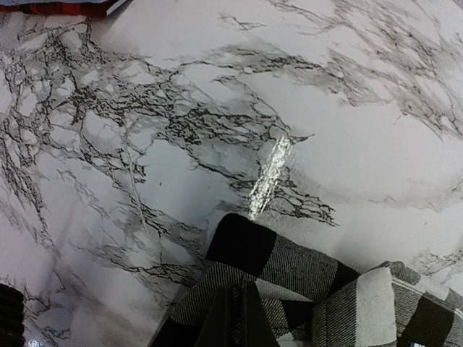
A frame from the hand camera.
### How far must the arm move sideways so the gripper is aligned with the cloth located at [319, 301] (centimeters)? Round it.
right by 5

